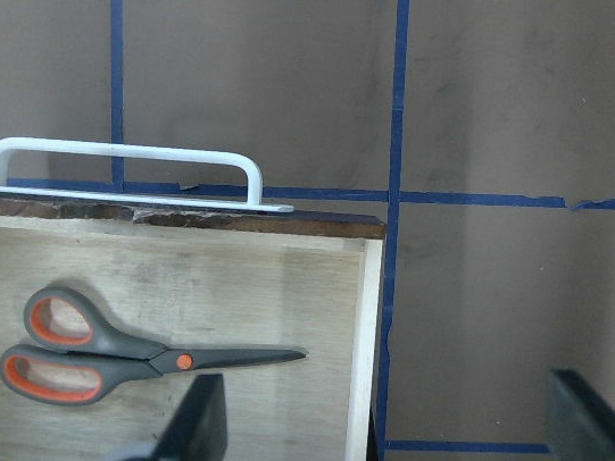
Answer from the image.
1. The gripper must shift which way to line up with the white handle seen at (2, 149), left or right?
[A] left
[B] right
A
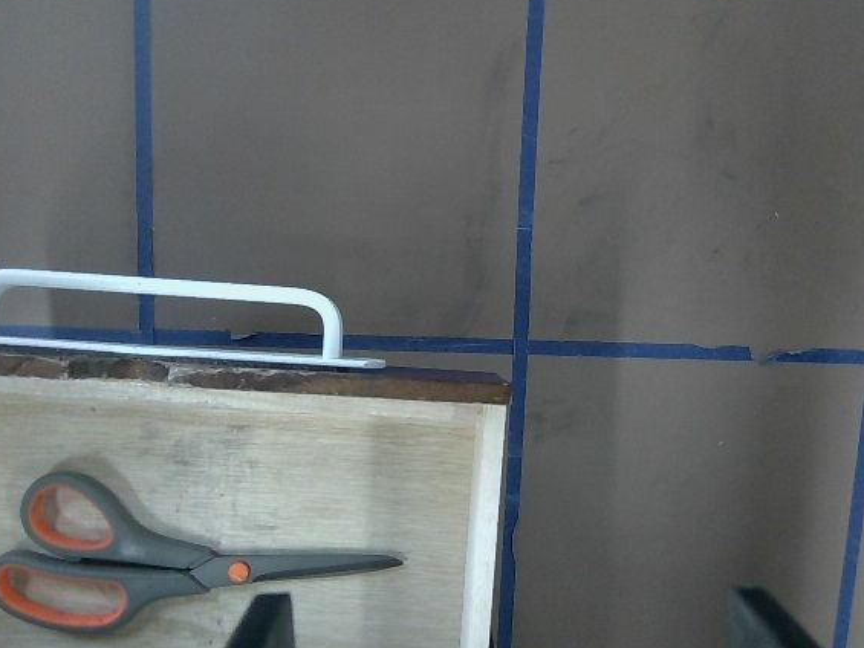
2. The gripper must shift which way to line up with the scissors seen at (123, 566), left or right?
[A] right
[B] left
B
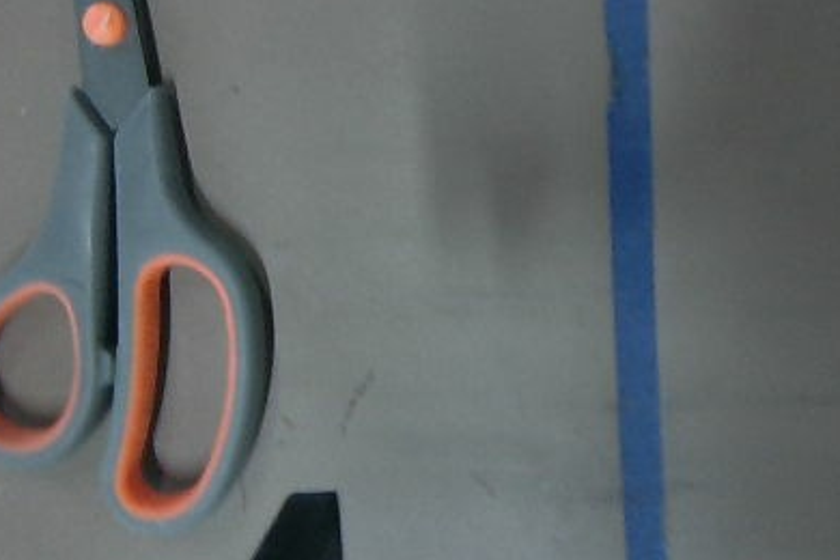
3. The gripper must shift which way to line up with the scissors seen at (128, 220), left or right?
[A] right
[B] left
B
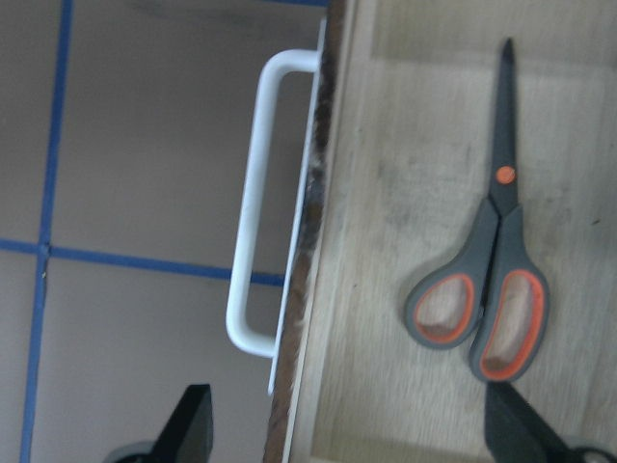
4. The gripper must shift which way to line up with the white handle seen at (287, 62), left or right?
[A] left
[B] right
A
